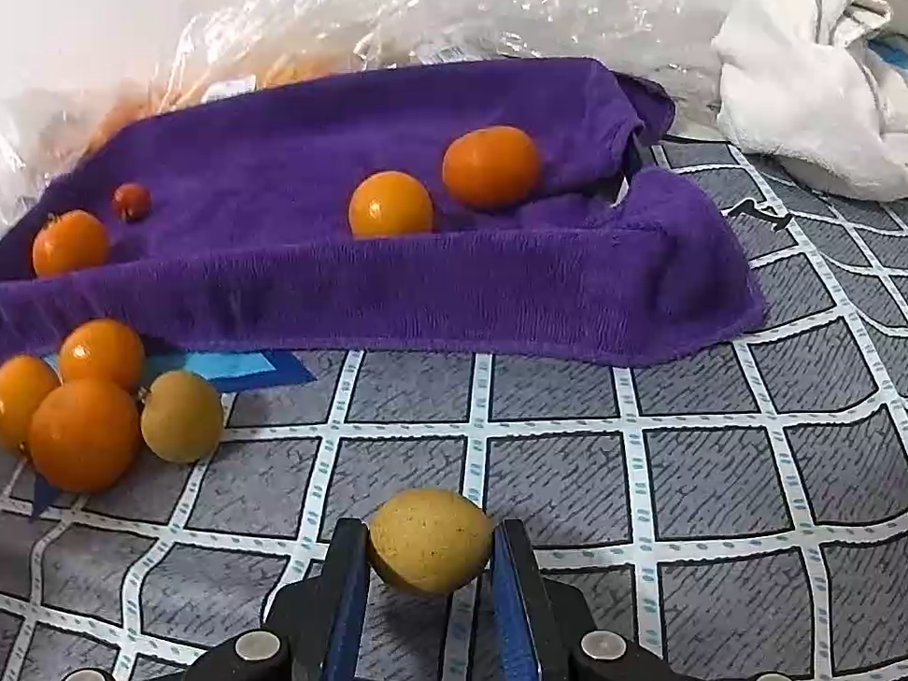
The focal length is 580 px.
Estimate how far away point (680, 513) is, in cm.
12.9
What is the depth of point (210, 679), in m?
0.069
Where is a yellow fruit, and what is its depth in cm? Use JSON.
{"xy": [21, 384], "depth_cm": 17.3}
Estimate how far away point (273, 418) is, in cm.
17.5
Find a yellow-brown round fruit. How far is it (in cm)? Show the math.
Pixel: (431, 540)
Edges: (369, 541), (490, 541)
Apparent size = 490 - 369 = 121 px
Actual size ≈ 2.4 cm
Depth = focal length × actual size / apparent size = 580 × 2.4 / 121 = 11.5 cm
